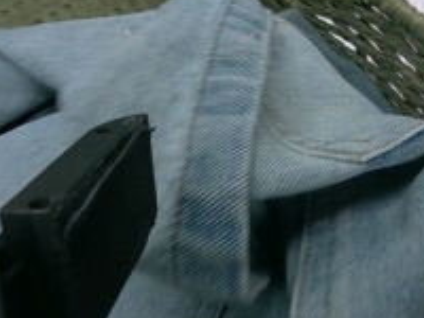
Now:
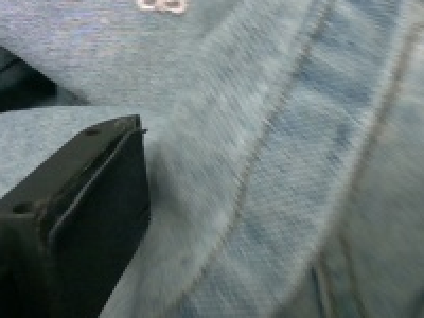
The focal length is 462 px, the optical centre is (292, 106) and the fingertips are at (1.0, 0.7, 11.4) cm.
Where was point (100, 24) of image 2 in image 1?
[101, 65]
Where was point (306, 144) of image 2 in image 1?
[227, 98]
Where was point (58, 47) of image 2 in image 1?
[75, 79]
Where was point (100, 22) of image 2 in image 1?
[101, 64]
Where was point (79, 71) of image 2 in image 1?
[88, 93]
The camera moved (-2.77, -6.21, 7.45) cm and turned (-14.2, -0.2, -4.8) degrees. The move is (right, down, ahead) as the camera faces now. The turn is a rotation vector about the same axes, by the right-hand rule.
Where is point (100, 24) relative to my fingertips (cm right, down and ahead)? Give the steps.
Same point in image 1: (101, 65)
Lens distortion: small
Corrected for the turn = (101, 65) rotated by (14.2, 0.2, 4.8) degrees = (101, -72)
Parallax in y = -72 - 24 = -96 px
Pixels from centre = -72 - 106 = -178 px
Depth = (focal length * move down - pixels from centre * move ahead) / parallax = (462 * (-6.21) - (-178) * 7.45) / (-96) = (-2869.02 - (-1326.1)) / (-96) = -1542.92 / (-96) = 16.1 cm
Right of the camera = (x - centre x) * depth / focal length = (100 - 292) * 16.1 / 462 = -6.7 cm
Down from the camera = (y - centre y) * depth / focal length = (24 - 106) * 16.1 / 462 = -2.9 cm
Offset = (right, down, depth) - fingertips = (-6.7, -2.9, 16.1) - (1.0, 0.7, 11.4) = (-7.7, -3.6, 4.7) cm
Would the fingertips close on that exact spot? no
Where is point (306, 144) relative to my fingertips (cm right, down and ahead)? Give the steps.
Same point in image 1: (227, 98)
Lens distortion: small
Corrected for the turn = (227, 98) rotated by (14.2, 0.2, 4.8) degrees = (232, -25)
Parallax in y = -25 - 144 = -169 px
Pixels from centre = -25 - 106 = -131 px
Depth = (focal length * move down - pixels from centre * move ahead) / parallax = (462 * (-6.21) - (-131) * 7.45) / (-169) = (-2869.02 - (-975.95)) / (-169) = -1893.07 / (-169) = 11.2 cm
Right of the camera = (x - centre x) * depth / focal length = (306 - 292) * 11.2 / 462 = 0.3 cm
Down from the camera = (y - centre y) * depth / focal length = (144 - 106) * 11.2 / 462 = 0.9 cm
Offset = (right, down, depth) - fingertips = (0.3, 0.9, 11.2) - (1.0, 0.7, 11.4) = (-0.7, 0.2, -0.2) cm
Would the fingertips close on that exact spot? yes
